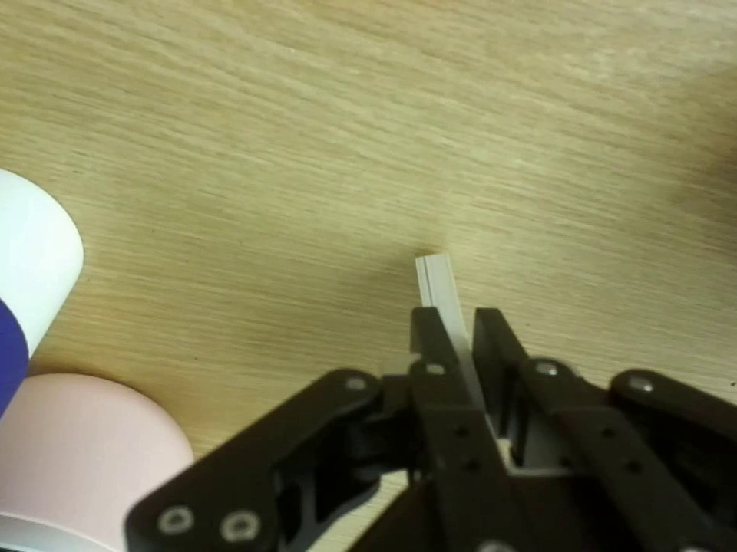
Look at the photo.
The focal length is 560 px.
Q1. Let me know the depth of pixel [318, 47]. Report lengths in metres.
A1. roughly 0.194 m

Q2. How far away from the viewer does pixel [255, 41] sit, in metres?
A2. roughly 0.193 m

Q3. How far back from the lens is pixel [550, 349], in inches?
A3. roughly 10.8 in

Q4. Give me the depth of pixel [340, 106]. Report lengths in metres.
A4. roughly 0.206 m

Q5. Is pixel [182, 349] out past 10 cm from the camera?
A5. yes

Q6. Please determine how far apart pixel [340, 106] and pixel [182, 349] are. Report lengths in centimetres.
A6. roughly 14.7 cm

